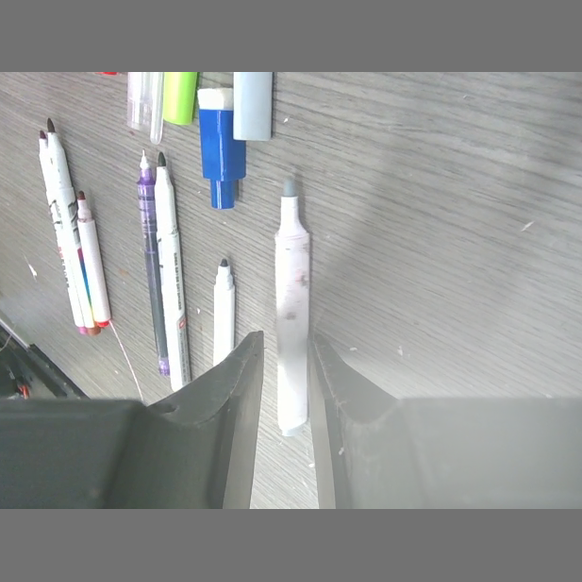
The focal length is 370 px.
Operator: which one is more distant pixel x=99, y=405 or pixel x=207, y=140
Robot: pixel x=207, y=140
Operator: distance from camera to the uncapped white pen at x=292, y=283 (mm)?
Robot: 138 millimeters
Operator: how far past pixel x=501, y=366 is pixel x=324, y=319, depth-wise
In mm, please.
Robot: 33 millimeters
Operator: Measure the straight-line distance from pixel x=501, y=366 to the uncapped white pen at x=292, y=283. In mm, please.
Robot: 73 millimeters
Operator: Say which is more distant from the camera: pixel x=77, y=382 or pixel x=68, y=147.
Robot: pixel x=77, y=382
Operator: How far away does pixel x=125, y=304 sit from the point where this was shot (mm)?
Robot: 229 millimeters
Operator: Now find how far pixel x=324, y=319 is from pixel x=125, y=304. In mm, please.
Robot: 143 millimeters
